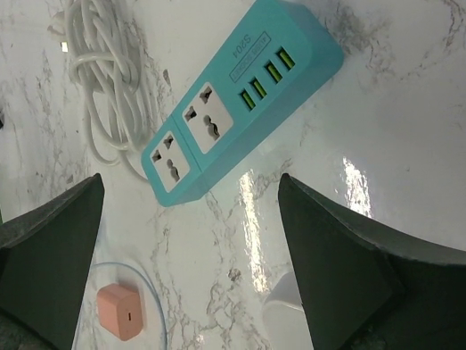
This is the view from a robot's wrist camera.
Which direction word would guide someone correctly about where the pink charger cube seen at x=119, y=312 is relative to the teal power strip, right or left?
Left
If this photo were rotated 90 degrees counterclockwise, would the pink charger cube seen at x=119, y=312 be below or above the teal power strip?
Below
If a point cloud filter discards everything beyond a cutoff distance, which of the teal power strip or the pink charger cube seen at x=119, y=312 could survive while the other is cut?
The teal power strip
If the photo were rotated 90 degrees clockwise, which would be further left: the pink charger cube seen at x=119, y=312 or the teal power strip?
The pink charger cube
